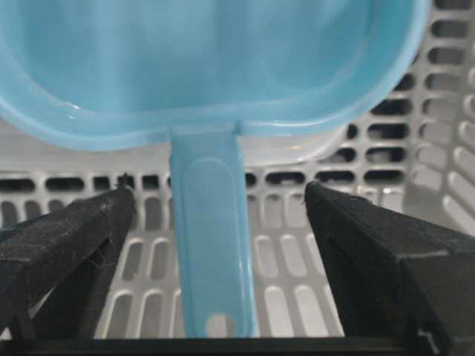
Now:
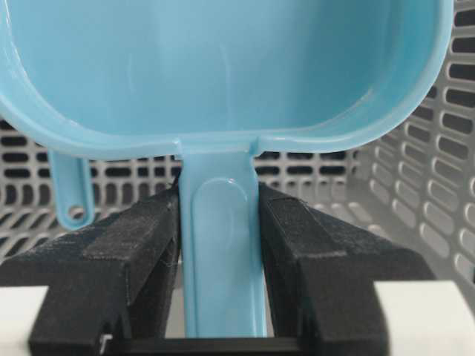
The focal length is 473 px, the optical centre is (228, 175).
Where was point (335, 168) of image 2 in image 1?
[388, 173]
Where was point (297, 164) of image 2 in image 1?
[331, 168]
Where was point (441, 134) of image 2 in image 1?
out of view
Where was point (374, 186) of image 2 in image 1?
[450, 205]
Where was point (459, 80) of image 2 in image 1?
out of view
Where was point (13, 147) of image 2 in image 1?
out of view
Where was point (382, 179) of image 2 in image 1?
[466, 199]
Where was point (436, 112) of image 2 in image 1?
out of view
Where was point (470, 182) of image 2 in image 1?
out of view
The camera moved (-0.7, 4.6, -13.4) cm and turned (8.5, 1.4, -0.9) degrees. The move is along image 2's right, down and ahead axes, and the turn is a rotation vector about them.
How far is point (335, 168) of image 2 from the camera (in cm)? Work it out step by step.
In image 1: (388, 173)
Lens distortion: small
Without the rotation = (388, 173) rotated by (-8.5, -1.4, 0.9) degrees = (376, 246)
Parallax in y = 246 - 168 = 78 px
Pixels from centre = 246 - 175 = 71 px
Depth = (focal length · move down - pixels from centre · move ahead) / parallax = (473 · 4.6 - 71 · (-13.4)) / 78 = (2175.8 - (-951.4)) / 78 = 3127.2 / 78 = 40.1 cm
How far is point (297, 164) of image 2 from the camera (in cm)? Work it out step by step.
In image 1: (331, 168)
Lens distortion: small
Without the rotation = (331, 168) rotated by (-8.5, -1.4, 0.9) degrees = (319, 240)
Parallax in y = 240 - 164 = 76 px
Pixels from centre = 240 - 175 = 65 px
Depth = (focal length · move down - pixels from centre · move ahead) / parallax = (473 · 4.6 - 65 · (-13.4)) / 76 = (2175.8 - (-871)) / 76 = 3046.8 / 76 = 40.1 cm
